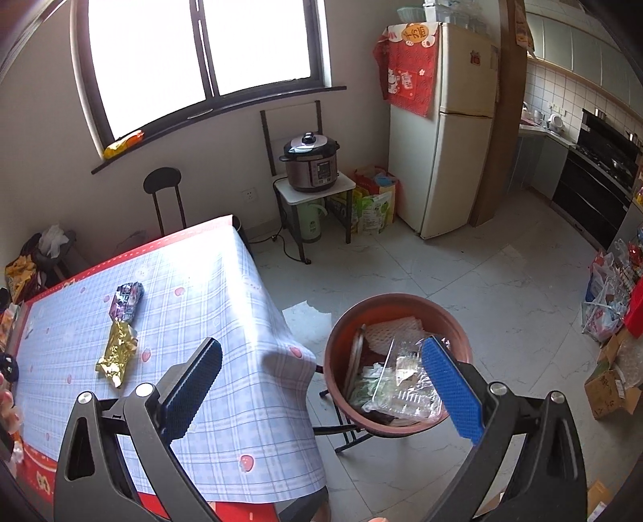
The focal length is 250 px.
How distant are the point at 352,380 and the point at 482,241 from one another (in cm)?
163.3

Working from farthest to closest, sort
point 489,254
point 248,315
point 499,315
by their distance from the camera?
point 489,254, point 499,315, point 248,315

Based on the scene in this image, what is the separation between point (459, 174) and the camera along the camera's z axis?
125.0 cm

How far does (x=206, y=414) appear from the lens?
0.29 meters

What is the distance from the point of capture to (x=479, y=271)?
4.433ft

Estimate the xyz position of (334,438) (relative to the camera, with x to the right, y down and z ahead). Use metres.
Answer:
(0.056, 0.697, 0.829)

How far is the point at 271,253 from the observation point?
5.241ft

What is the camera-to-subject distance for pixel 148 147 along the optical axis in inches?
39.07

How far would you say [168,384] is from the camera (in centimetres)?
7.1

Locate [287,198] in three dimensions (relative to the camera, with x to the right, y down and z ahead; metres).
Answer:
(-0.171, -0.360, 1.249)

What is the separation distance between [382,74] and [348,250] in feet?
3.87

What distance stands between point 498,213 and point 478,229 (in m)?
0.44

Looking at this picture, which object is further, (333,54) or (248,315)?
(333,54)

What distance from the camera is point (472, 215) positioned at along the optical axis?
5.259 ft

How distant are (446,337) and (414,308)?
3.45 inches

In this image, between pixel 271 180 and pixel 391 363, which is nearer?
pixel 391 363

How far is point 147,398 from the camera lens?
5.9cm
